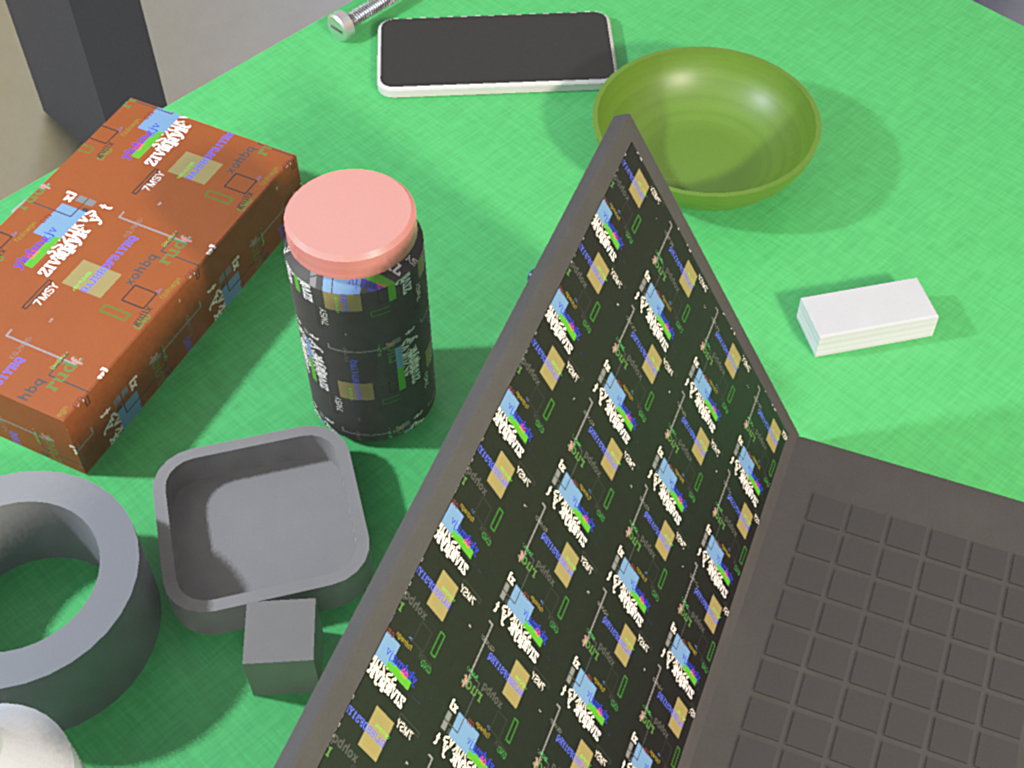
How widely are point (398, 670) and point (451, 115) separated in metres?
0.497

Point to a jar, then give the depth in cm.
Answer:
(361,302), 61.5 cm

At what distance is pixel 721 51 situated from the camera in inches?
33.10

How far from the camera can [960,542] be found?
0.647 m

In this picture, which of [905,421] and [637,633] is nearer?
[637,633]

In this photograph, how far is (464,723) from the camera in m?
0.460

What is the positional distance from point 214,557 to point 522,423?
226 mm

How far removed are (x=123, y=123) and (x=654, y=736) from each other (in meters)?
0.466

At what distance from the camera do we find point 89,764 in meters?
0.595

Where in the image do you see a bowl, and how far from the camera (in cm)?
(715, 123), 84.8 cm

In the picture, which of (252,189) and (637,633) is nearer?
(637,633)

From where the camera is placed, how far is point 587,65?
2.879 feet

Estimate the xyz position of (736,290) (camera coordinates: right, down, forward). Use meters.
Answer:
(0.125, -0.052, 0.766)

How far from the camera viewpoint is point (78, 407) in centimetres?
66.3

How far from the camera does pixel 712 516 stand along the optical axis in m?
0.610

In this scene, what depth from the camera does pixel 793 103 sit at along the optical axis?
82.5cm

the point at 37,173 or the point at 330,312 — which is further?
the point at 37,173

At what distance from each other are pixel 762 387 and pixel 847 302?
10.8 cm

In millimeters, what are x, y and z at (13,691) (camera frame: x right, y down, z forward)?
(-206, 127, 570)
